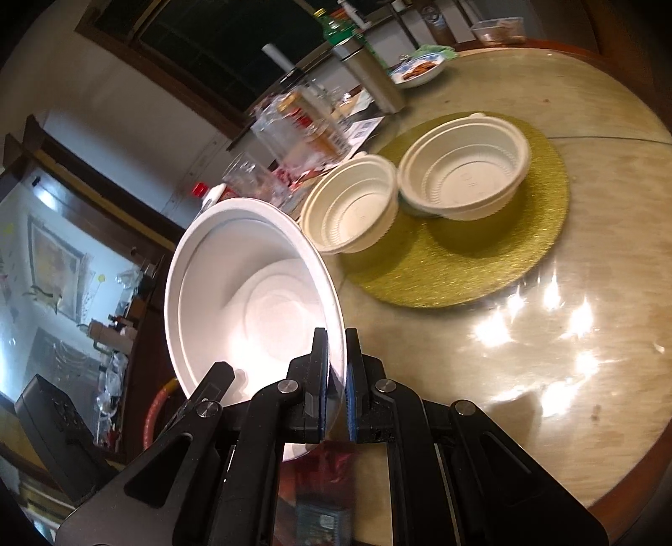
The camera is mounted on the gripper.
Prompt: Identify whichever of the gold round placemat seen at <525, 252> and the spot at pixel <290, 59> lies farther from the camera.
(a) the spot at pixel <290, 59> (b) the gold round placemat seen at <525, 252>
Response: a

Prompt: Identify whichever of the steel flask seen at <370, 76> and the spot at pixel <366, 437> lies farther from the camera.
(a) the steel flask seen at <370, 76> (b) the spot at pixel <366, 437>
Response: a

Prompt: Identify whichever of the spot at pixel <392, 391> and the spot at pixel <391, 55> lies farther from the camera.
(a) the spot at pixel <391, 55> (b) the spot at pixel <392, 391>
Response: a

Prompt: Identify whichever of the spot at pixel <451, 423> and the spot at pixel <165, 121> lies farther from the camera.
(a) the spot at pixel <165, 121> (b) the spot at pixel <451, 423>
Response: a

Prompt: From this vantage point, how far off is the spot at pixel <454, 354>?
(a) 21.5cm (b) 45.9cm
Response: a

